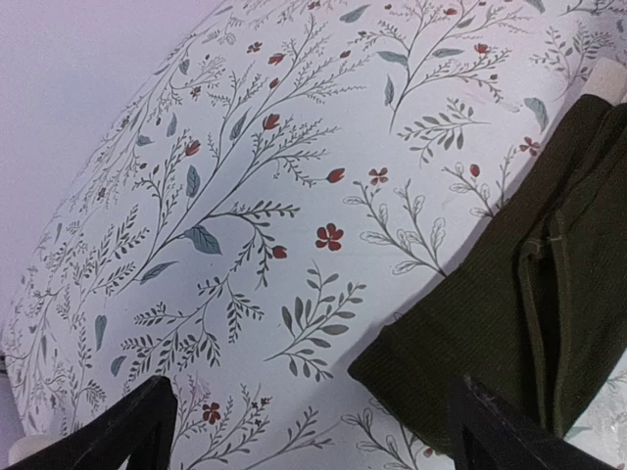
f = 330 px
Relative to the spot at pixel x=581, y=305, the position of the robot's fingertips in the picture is lower.
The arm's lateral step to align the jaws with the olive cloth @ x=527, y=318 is 10 centimeters right.
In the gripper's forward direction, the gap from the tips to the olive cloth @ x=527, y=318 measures 4 centimeters.
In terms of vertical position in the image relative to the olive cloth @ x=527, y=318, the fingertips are further down.
